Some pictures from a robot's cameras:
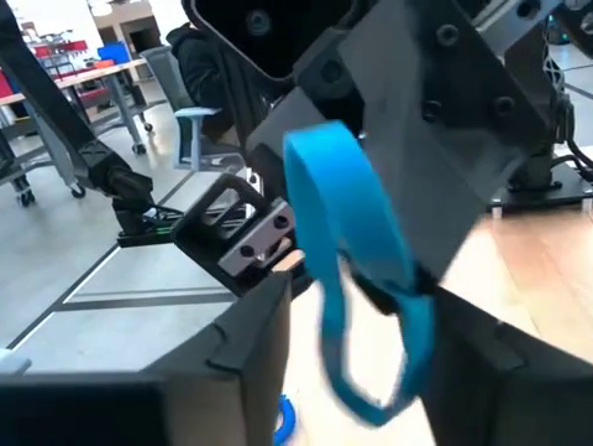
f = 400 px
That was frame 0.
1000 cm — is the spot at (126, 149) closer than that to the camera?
yes

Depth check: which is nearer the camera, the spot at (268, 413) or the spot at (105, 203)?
spot at (268, 413)

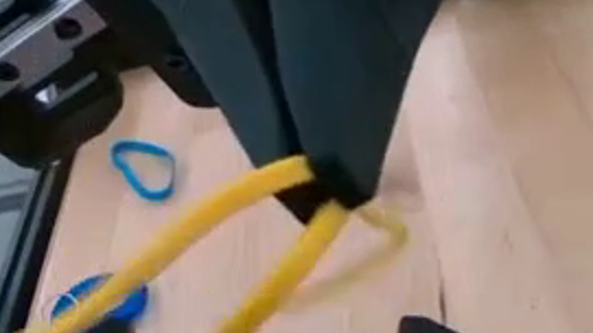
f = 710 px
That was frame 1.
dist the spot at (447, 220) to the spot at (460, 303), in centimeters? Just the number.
5.5

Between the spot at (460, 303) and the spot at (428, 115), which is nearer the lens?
spot at (460, 303)

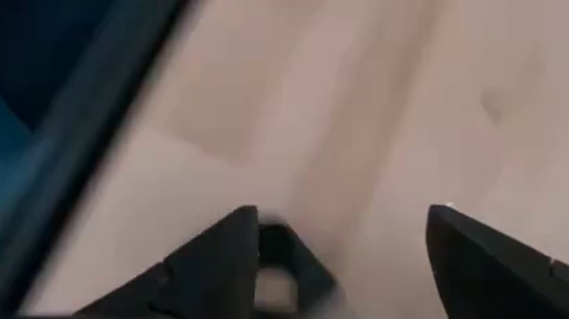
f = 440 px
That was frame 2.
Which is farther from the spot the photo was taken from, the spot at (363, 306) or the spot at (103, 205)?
spot at (103, 205)

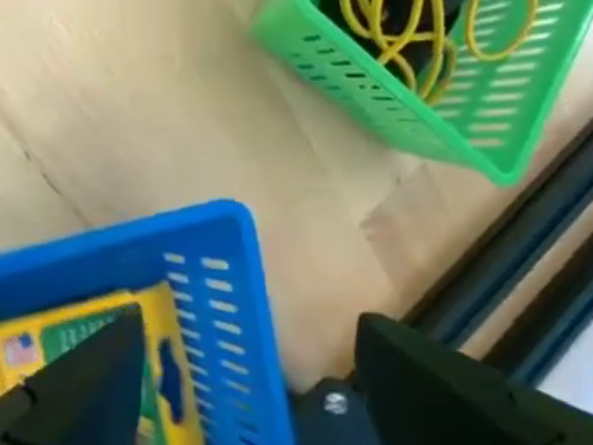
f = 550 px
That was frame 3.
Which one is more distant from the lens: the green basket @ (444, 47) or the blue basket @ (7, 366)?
green basket

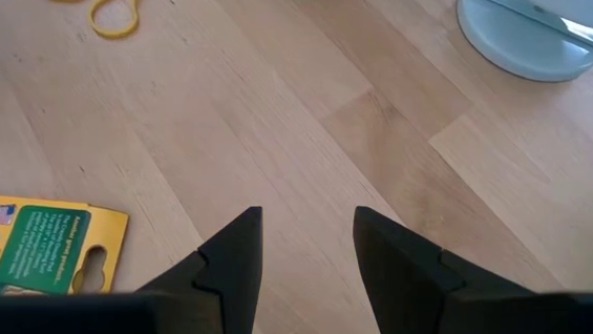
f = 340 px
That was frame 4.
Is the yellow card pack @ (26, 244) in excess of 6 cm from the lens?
yes

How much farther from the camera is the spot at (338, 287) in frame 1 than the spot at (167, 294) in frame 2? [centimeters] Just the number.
30.1

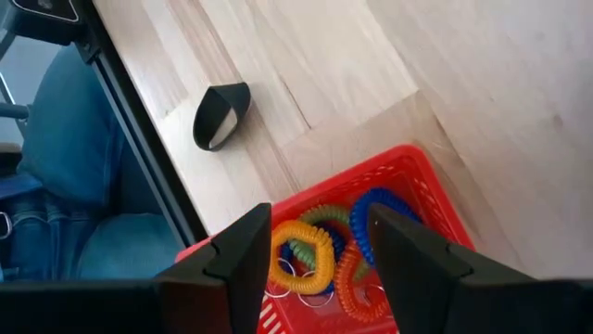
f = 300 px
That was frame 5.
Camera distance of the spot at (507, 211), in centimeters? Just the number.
15.9

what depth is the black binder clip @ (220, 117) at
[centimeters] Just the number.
22.1

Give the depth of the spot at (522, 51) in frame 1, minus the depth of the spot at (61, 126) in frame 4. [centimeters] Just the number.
28.7

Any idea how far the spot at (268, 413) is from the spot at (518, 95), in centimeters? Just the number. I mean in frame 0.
9.9

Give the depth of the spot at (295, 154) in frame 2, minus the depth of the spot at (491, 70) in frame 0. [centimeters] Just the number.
5.5

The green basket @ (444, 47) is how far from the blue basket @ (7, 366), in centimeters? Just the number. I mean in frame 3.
20.7

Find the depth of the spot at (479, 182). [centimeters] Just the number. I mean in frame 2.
14.5

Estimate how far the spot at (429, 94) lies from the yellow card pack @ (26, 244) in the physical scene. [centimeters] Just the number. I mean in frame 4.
24.0

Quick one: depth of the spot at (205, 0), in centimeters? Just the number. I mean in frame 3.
20.6

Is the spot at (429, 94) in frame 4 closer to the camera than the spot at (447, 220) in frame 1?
yes

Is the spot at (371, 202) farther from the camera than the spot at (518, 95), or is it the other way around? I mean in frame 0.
spot at (518, 95)

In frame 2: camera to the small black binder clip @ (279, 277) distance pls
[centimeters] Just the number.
14.3

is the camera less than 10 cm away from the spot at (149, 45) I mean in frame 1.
no

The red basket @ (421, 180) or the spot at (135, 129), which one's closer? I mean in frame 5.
red basket @ (421, 180)

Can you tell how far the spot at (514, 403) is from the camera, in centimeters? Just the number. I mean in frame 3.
7.4

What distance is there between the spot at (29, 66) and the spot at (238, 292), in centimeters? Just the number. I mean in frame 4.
22.0

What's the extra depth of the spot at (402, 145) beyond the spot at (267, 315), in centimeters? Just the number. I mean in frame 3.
8.2

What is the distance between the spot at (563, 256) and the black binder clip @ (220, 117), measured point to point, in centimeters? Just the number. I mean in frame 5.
21.9

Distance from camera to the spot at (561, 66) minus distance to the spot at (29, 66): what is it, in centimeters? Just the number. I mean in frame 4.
3.5

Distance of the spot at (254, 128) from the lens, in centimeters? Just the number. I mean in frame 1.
9.5

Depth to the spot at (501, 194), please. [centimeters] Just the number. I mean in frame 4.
20.4

